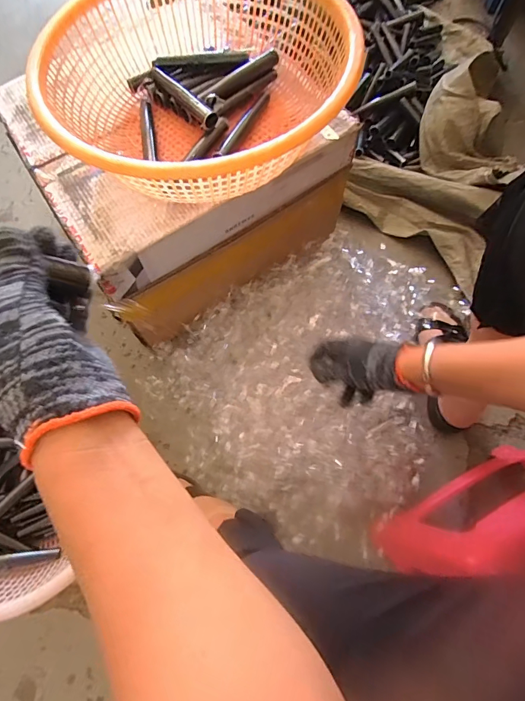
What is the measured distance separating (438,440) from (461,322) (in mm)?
224

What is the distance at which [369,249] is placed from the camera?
833mm

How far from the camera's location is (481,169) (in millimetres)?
796

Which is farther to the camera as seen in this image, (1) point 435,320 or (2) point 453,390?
(1) point 435,320

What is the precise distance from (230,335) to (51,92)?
44.5cm

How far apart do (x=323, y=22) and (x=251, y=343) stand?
482mm

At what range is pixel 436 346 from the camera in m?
0.436

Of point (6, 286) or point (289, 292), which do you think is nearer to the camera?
point (6, 286)

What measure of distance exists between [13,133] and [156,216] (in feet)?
0.985

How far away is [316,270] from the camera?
703mm

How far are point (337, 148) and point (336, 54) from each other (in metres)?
0.122

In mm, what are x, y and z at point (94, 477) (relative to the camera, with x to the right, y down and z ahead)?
(-79, 58, 179)

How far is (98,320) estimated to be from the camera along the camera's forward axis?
0.783 m

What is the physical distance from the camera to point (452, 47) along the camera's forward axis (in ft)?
3.335

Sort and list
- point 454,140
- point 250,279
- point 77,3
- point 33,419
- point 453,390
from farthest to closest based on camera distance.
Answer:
point 454,140
point 250,279
point 77,3
point 453,390
point 33,419

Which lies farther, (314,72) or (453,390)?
(314,72)

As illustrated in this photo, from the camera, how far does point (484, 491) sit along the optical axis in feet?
2.278

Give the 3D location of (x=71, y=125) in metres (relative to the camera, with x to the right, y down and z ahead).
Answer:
(-0.259, -0.304, 0.485)

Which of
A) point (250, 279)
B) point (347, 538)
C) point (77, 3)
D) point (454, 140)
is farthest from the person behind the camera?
point (454, 140)

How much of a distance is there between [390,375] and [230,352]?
325mm

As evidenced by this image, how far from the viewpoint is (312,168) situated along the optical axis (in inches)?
23.38

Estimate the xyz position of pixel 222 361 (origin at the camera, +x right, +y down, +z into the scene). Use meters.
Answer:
(-0.077, 0.018, 0.707)

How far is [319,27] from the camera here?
0.514 m
